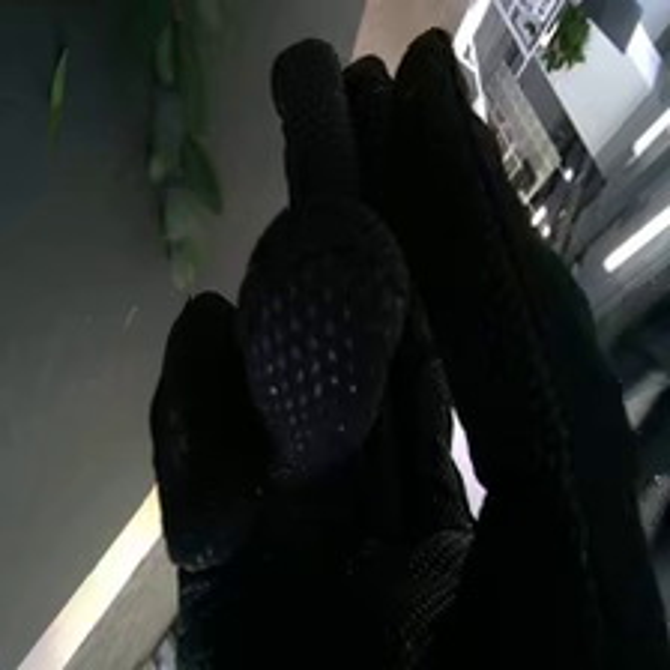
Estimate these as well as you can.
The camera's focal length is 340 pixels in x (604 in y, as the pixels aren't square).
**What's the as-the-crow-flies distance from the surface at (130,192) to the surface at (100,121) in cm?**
2.2

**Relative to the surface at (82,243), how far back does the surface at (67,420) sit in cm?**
3.6

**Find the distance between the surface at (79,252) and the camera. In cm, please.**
11.9

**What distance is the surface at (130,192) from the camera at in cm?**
12.3

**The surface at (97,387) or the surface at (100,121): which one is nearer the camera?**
surface at (100,121)

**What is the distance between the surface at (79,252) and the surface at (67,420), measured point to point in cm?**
6.2

